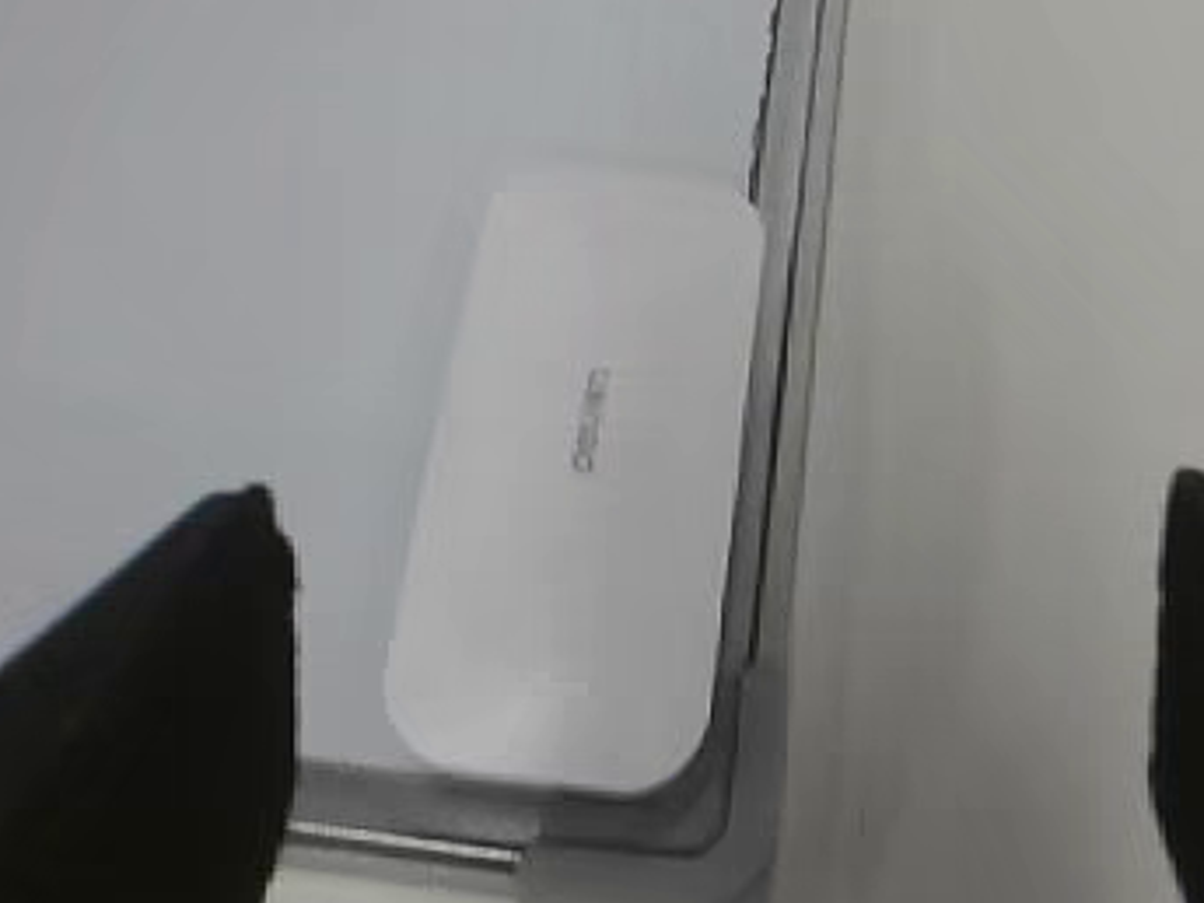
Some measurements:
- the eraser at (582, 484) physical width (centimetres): 6.4
